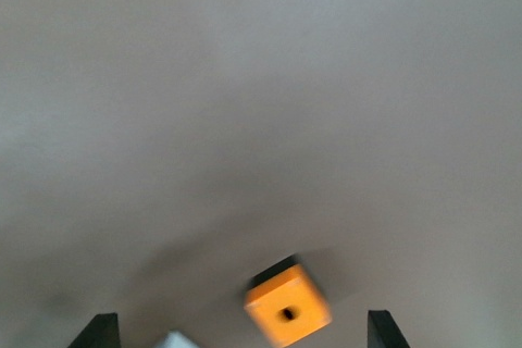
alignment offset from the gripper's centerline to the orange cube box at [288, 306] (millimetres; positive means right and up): (+36, -160)
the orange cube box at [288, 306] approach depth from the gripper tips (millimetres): 349
